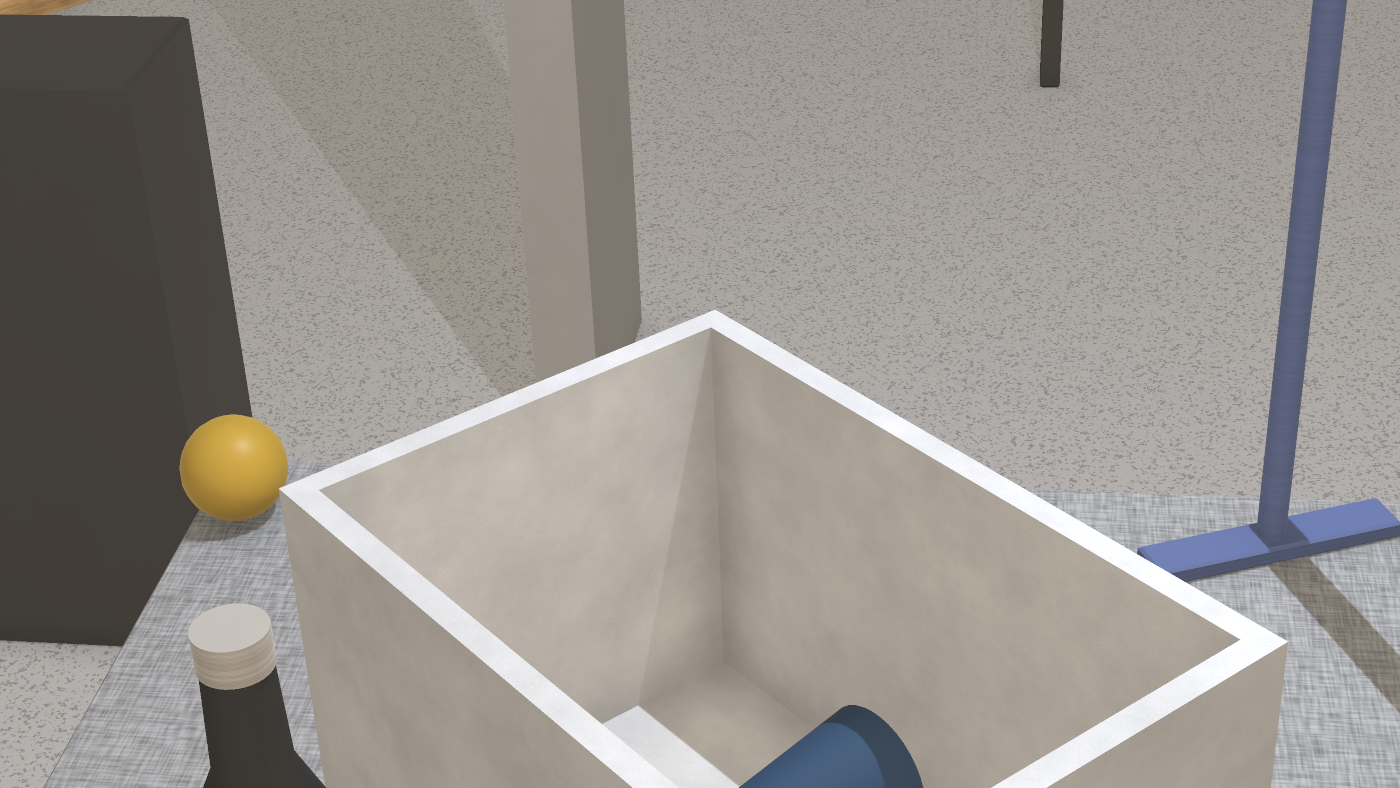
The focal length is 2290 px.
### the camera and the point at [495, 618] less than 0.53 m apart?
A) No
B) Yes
A) No

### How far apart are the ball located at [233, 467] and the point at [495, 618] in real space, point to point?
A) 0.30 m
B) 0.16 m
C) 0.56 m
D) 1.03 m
A) 0.30 m

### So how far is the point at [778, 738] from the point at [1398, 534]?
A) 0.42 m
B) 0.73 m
A) 0.42 m

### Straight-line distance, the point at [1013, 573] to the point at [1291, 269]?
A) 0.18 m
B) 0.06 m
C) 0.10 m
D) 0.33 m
D) 0.33 m

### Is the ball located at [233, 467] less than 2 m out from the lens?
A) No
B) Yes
B) Yes

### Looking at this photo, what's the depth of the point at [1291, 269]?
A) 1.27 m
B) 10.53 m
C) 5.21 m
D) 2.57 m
A) 1.27 m

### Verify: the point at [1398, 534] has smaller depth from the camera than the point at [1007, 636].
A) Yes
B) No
B) No

